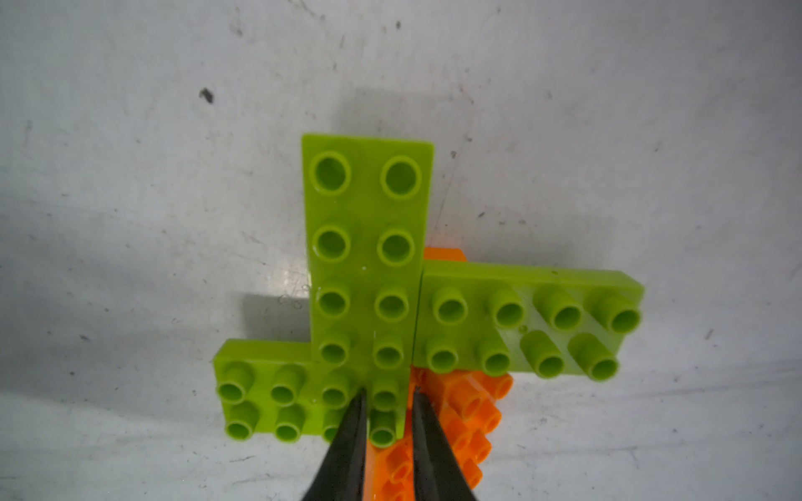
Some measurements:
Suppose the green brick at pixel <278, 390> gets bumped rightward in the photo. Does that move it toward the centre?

Yes.

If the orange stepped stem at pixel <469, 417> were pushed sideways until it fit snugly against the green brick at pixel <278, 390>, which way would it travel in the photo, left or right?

Left.

